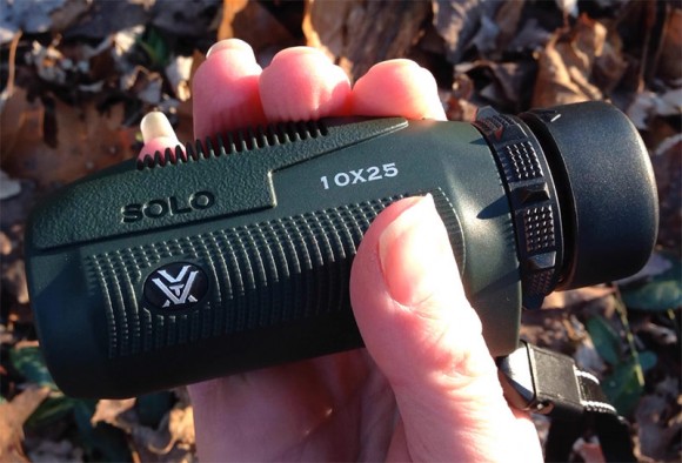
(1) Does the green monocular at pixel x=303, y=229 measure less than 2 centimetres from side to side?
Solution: No
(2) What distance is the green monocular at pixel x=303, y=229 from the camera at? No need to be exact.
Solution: 0.21 metres or so.
